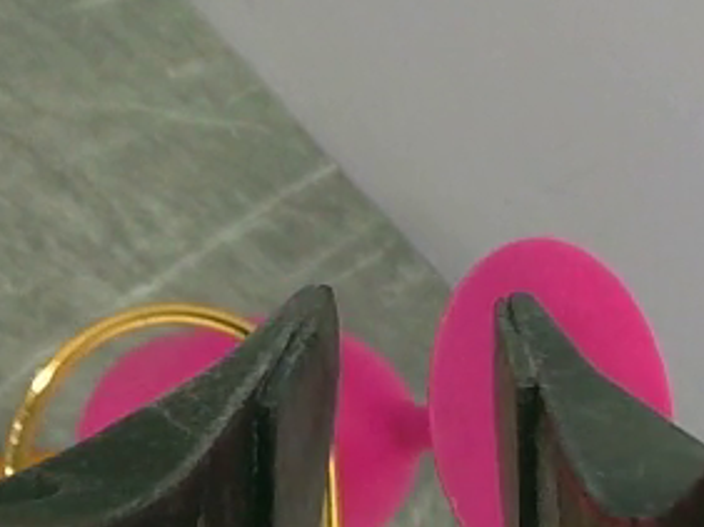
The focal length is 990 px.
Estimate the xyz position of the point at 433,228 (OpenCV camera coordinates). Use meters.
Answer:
(0.052, -0.023, 0.620)

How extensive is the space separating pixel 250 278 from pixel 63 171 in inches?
4.66

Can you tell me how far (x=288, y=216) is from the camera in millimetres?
592

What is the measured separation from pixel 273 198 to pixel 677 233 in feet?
0.768

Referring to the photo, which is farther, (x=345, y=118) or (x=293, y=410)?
(x=345, y=118)

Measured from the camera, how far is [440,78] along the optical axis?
1.711 feet

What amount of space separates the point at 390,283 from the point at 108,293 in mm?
184

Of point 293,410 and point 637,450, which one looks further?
point 293,410

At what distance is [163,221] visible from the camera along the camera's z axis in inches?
21.41

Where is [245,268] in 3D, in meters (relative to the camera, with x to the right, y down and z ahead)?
(-0.059, 0.002, 0.568)

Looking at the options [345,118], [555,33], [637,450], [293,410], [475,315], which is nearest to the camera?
[637,450]

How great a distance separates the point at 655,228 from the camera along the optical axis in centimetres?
51.7

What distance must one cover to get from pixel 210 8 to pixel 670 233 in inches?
11.52

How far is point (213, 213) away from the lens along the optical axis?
0.563 metres

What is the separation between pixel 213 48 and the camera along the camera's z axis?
581 millimetres

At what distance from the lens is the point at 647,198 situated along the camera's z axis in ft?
1.657

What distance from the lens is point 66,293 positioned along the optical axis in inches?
19.94

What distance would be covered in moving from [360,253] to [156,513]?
552mm

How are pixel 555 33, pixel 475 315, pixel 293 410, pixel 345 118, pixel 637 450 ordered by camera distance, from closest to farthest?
pixel 637 450 → pixel 293 410 → pixel 475 315 → pixel 555 33 → pixel 345 118

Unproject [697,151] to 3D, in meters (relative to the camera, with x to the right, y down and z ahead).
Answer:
(0.170, -0.055, 0.465)

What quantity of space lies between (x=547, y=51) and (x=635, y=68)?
0.045m

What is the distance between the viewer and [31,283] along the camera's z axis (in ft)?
1.632

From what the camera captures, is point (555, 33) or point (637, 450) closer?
point (637, 450)
